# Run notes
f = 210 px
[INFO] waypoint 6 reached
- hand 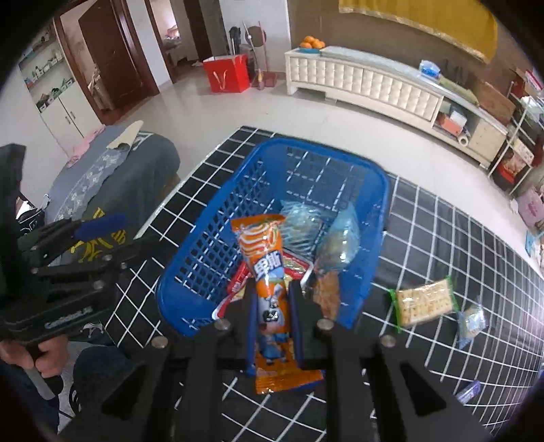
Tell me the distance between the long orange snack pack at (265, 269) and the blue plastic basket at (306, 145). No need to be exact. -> Around 187 millimetres.
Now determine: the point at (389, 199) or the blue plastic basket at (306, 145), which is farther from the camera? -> I think the blue plastic basket at (306, 145).
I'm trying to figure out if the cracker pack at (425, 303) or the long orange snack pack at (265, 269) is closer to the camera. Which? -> The long orange snack pack is closest.
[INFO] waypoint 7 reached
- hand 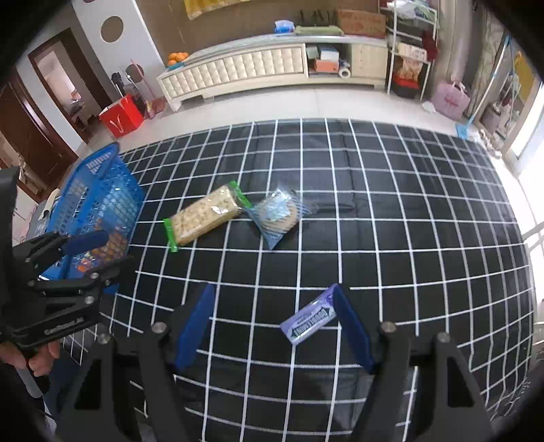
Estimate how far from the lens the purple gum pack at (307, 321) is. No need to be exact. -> Maybe 194 millimetres.
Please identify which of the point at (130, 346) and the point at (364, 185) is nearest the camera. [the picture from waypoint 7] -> The point at (130, 346) is nearer.
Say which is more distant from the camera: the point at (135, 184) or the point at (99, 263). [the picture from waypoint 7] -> That would be the point at (135, 184).
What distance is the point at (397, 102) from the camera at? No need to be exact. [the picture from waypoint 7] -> About 1010 millimetres from the camera.
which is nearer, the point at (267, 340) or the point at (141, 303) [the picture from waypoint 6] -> The closer one is the point at (267, 340).
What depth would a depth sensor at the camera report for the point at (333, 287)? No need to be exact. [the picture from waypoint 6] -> I'd say 201 millimetres.
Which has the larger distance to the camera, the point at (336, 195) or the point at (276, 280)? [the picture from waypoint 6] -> Looks like the point at (336, 195).
